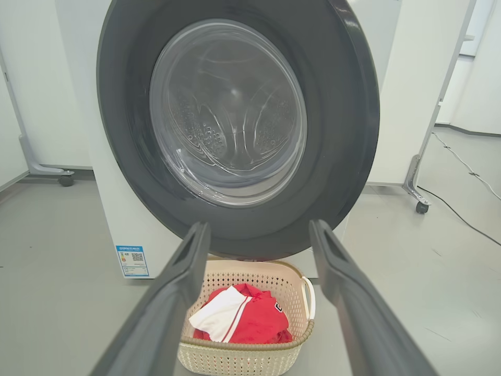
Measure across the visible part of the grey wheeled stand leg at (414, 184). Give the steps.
True size ≈ 24.5 cm
Edge pixels: (410, 164), (420, 213)
Size in pixels = √((420 − 410)² + (213 − 164)²) = 50 px
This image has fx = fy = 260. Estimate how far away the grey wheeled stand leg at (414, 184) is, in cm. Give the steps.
Distance from the camera = focal length × true size / size in pixels = 260 × 24.5 / 50 = 127.4 cm
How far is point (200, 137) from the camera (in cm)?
55.8
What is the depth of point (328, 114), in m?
0.340
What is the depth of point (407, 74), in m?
1.061
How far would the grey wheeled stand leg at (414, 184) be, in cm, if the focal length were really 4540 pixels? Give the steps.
Distance from the camera = focal length × true size / size in pixels = 4540 × 24.5 / 50 = 2224.6 cm
